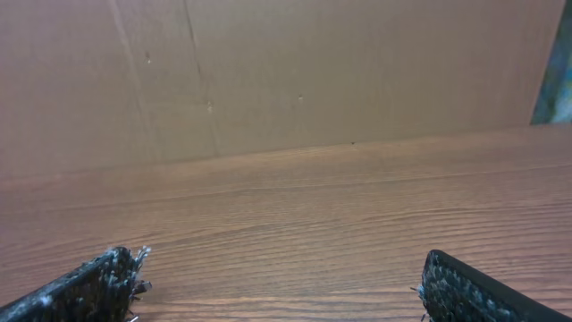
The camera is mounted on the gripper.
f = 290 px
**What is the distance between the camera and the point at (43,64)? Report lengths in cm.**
58.8 centimeters

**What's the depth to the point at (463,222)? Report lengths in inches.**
14.4 inches

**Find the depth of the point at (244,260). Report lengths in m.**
0.355 meters

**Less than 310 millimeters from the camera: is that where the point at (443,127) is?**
No

